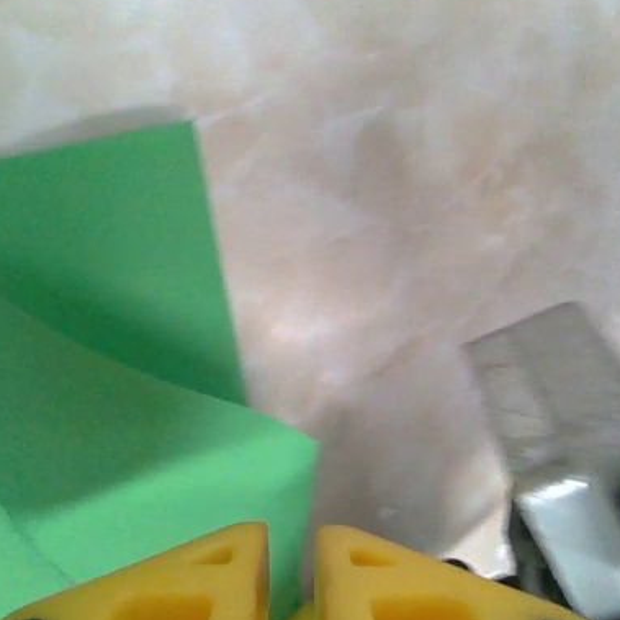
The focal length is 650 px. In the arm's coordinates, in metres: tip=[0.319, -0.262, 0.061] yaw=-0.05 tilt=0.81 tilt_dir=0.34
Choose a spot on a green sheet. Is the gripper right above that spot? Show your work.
Green sheet: at (23, 463)
Where the gripper would land: (158, 481)
Error right in the image ≈ -0.022 m
Error up in the image ≈ 0.008 m
Image right, in the arm's axes = (cos(yaw), sin(yaw)) = (cos(-0.05), sin(-0.05)) = (0.999, -0.050)
Image up, in the arm's axes = (-sin(yaw), cos(yaw)) = (0.050, 0.999)
Move = error right × image right + error up × image up = -0.022 × (0.999, -0.050) + 0.008 × (0.050, 0.999) = (-0.022, 0.009) m
Target = tip + move = (0.319, -0.262) + (-0.022, 0.009) = (0.297, -0.253) m
Length of the move = √((-0.022)² + 0.009²) = 0.024 m
Lined up (within 0.02 m)? 0.024 ≥ 0.02, so no
